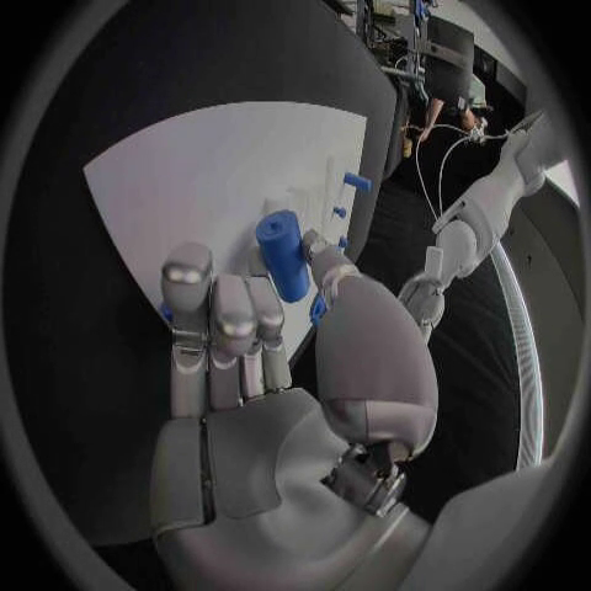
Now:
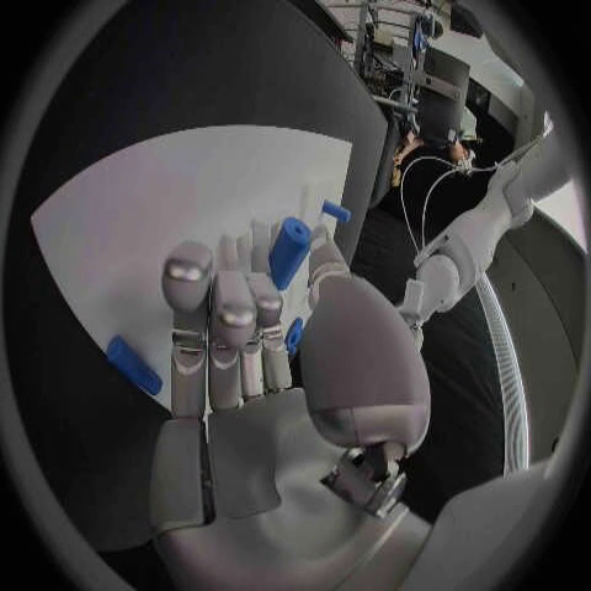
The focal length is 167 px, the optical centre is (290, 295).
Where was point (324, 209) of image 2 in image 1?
[345, 180]
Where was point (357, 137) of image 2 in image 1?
[371, 110]
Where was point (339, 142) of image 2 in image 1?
[355, 116]
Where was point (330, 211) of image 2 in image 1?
[351, 181]
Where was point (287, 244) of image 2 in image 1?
moved
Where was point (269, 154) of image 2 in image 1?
[296, 129]
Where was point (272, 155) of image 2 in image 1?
[299, 130]
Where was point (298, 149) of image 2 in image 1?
[320, 124]
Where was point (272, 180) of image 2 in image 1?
[300, 153]
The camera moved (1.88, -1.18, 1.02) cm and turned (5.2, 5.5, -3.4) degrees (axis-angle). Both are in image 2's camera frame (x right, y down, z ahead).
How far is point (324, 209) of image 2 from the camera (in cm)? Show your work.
Same point in image 1: (345, 180)
Lens distortion: too large to triangulate
Estimated depth ≈ 24.6 cm
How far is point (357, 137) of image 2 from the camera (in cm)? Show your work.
Same point in image 1: (371, 110)
Lens distortion: too large to triangulate
Estimated depth ≈ 26.6 cm
